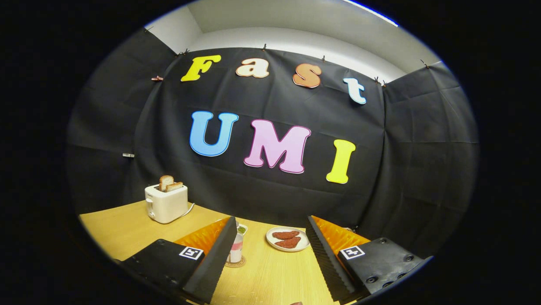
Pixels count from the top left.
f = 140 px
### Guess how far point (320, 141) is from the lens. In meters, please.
0.801 m or so.

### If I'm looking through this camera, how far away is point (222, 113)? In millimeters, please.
Close to 822 mm.

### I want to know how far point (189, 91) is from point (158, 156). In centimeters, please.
I'd say 59.8 cm.

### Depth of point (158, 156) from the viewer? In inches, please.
Close to 32.2 in.

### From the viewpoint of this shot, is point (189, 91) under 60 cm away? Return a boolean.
False

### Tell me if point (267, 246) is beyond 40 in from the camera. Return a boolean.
False

